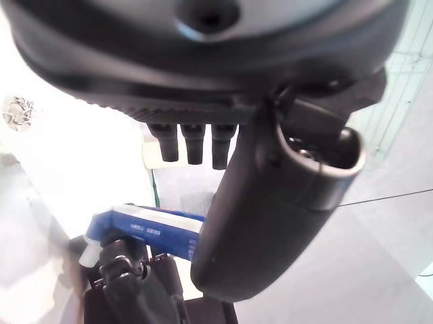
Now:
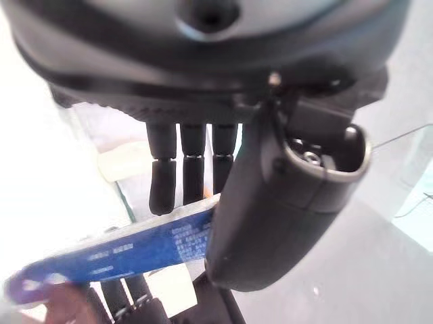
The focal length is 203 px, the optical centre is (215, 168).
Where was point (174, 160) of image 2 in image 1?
moved
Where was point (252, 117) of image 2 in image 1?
on the gripper
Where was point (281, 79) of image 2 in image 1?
on the gripper
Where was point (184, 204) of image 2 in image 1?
moved
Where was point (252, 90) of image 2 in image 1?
on the gripper
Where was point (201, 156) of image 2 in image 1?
hidden
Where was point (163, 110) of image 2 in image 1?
on the gripper
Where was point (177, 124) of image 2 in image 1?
on the gripper
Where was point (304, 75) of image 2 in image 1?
on the gripper
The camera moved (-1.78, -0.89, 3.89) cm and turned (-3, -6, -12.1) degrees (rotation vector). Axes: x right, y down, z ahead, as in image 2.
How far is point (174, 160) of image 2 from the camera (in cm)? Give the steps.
In image 1: it moved, so can't triangulate
Depth by eye ≈ 5.8 cm
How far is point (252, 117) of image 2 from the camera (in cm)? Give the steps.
In image 1: it moves with the camera, so can't triangulate
Depth by eye ≈ 6.8 cm
